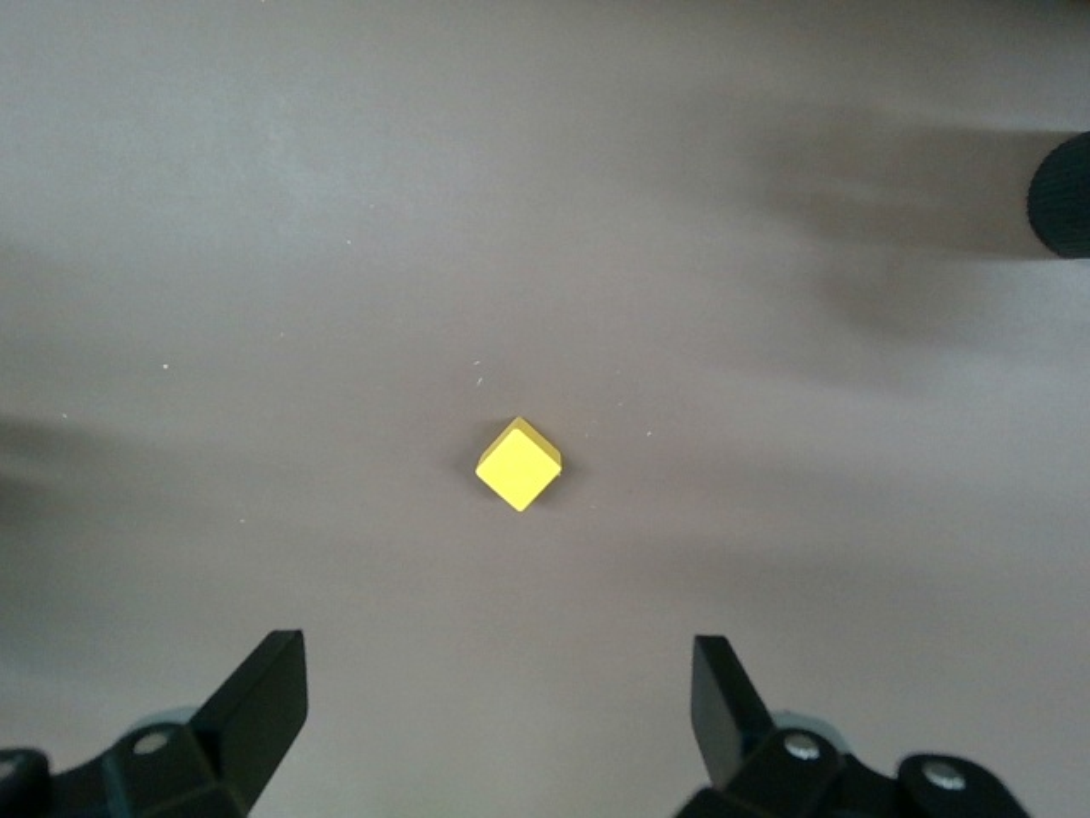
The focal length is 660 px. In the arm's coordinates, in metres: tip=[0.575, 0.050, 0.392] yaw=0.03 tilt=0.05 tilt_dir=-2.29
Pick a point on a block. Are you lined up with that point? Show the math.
Block: pixel (520, 464)
Going straight down, the gripper lands at: (547, 411)
Error right in the picture: about -0.020 m
Error up in the picture: about -0.033 m
Picture right, in the arm's axes = (cos(yaw), sin(yaw)) = (cos(0.03), sin(0.03)) = (1.000, 0.030)
Picture up, in the arm's axes = (-sin(yaw), cos(yaw)) = (-0.030, 1.000)
Move = error right * picture right + error up * picture up = -0.020 * (1.000, 0.030) + (-0.033) * (-0.030, 1.000) = (-0.019, -0.034) m
Goal = tip + move = (0.575, 0.050) + (-0.019, -0.034) = (0.556, 0.016) m
Distance to move = sqrt((-0.019)^2 + (-0.034)^2) = 0.039 m
Lined up (within 0.02 m)? 0.039 >= 0.02, so no
